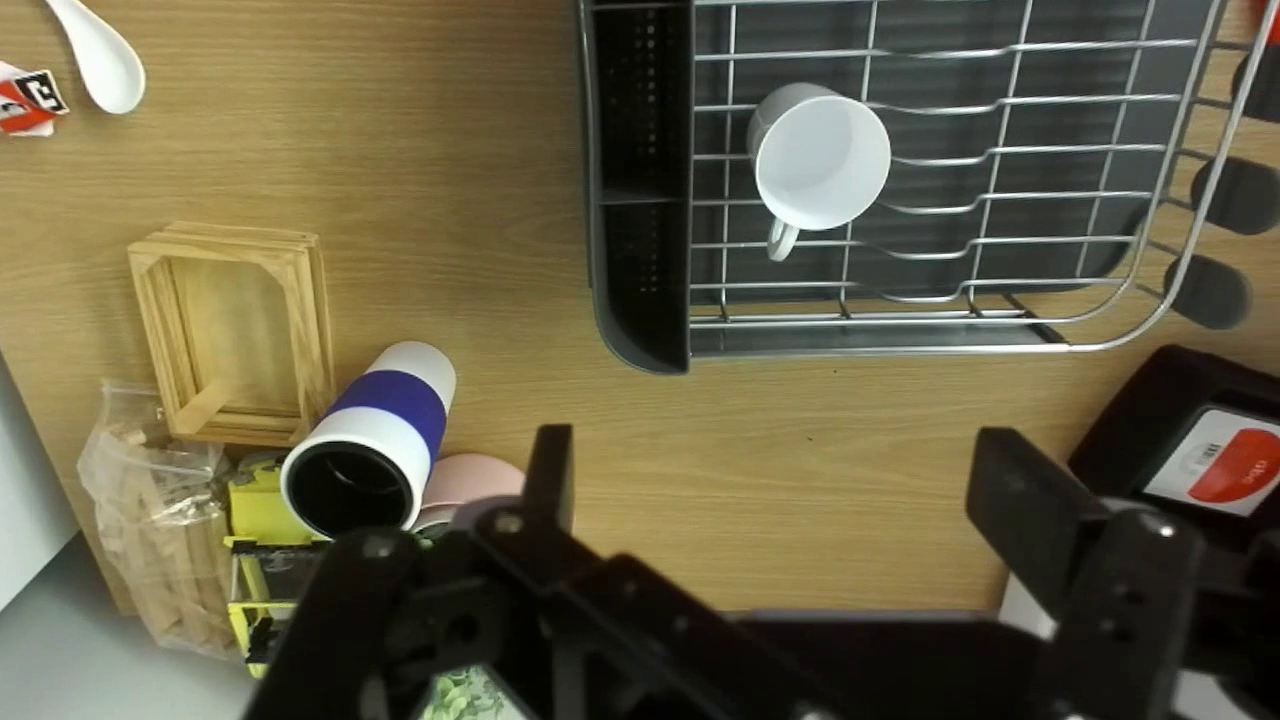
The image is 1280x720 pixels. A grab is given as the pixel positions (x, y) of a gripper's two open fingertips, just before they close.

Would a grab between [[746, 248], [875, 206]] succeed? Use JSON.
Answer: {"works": true}

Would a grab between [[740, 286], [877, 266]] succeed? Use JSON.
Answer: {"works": false, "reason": "misses"}

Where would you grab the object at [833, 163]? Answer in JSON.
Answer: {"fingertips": [[731, 161], [881, 101]]}

